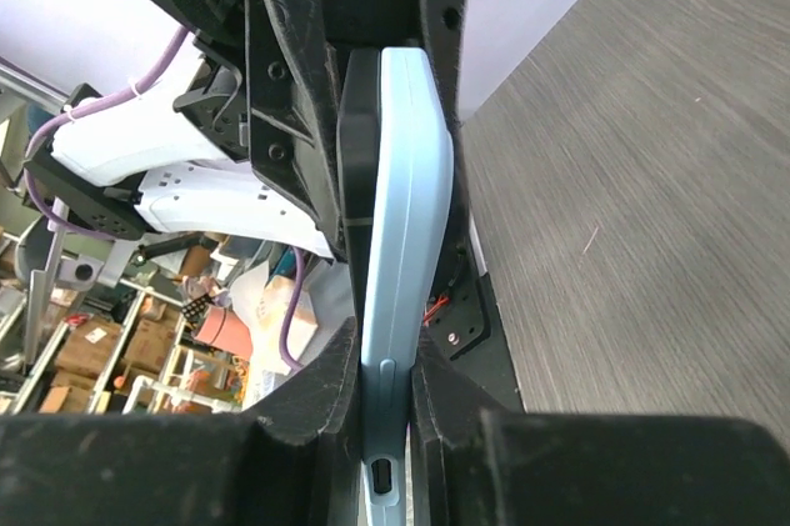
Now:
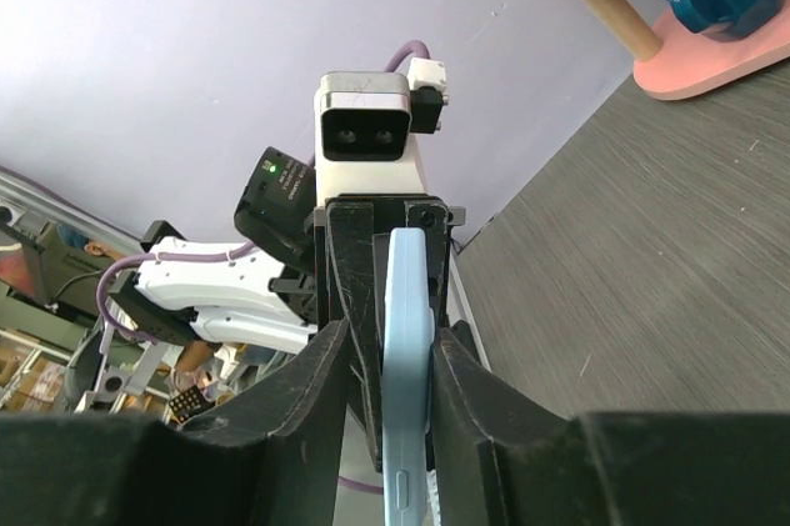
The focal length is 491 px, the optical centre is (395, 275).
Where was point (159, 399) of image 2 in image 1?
[172, 306]
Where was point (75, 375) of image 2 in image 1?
[25, 254]
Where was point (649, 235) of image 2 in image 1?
[685, 79]
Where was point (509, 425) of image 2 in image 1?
on the gripper
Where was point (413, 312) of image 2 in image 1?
moved
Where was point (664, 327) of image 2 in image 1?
[693, 189]
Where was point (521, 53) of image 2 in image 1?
out of view
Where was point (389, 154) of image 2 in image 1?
moved
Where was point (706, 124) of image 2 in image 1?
out of view
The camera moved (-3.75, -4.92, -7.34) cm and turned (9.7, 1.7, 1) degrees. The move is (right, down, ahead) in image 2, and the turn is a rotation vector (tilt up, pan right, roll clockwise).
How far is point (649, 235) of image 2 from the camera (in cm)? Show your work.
In image 1: (685, 79)
Lens distortion: small
Without the rotation = (685, 79) rotated by (-9.7, -1.7, -1) degrees = (649, 168)
Shift in y = 168 - 235 = -67 px
Pixels from centre = 168 - 275 = -107 px
Depth = (focal length × move down - pixels from centre × move ahead) / shift = (491 × (-4.92) - (-107) × (-7.34)) / (-67) = (-2415.72 - 785.38) / (-67) = -3201.1 / (-67) = 47.8 cm
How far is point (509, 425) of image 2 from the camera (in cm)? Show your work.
In image 1: it moves with the camera, so can't triangulate
Depth by eye ≈ 7.3 cm
